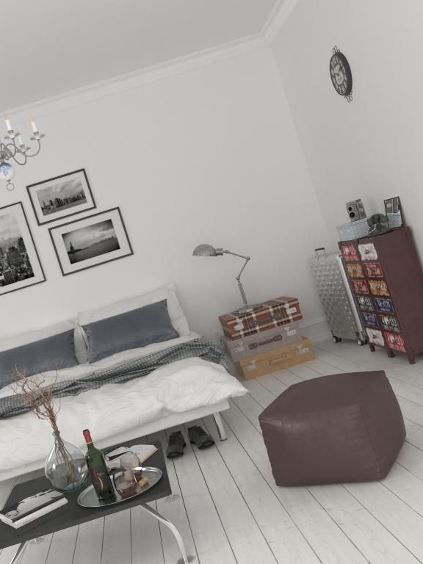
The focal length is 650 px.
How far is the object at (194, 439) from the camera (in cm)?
421.0
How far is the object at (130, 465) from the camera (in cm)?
295.7
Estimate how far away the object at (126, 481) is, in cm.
278.7
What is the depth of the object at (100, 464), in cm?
284.9
